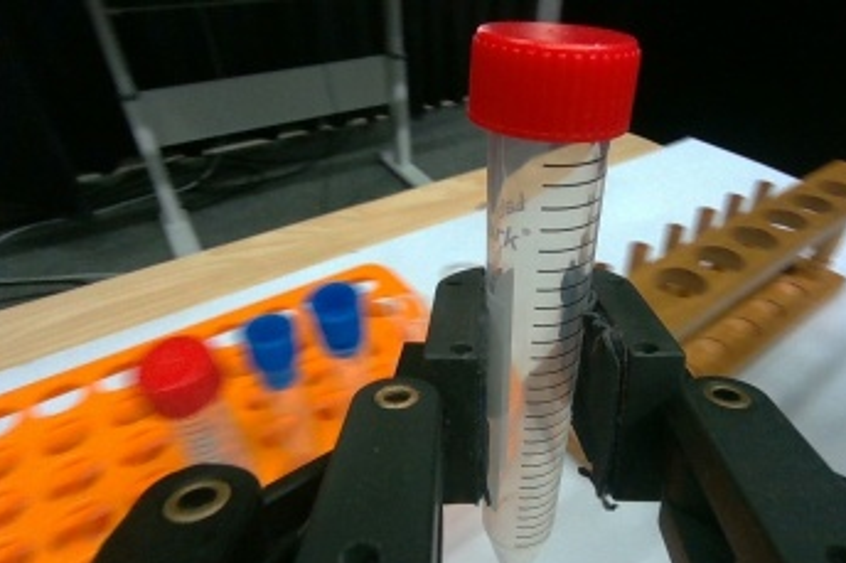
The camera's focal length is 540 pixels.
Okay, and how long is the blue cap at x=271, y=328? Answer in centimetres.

about 2.2cm

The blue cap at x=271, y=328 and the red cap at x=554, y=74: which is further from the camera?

the blue cap

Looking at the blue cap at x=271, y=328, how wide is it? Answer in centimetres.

about 1.2cm

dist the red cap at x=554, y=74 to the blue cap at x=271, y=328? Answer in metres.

about 0.119m

